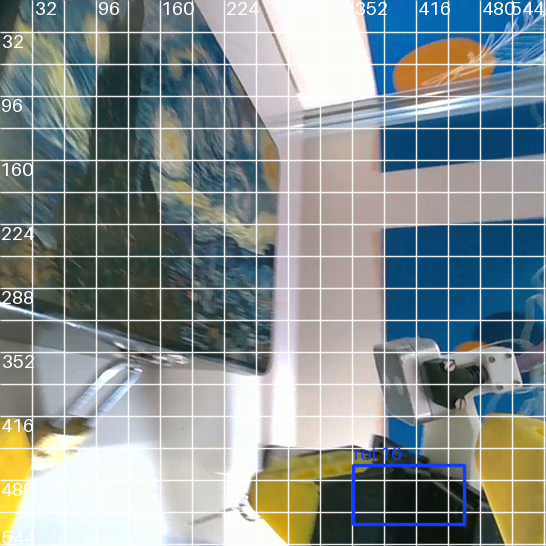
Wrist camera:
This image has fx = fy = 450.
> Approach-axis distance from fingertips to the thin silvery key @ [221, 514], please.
About 0.206 metres
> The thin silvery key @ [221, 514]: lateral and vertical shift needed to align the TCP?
0.026 metres to the left, 0.325 metres down
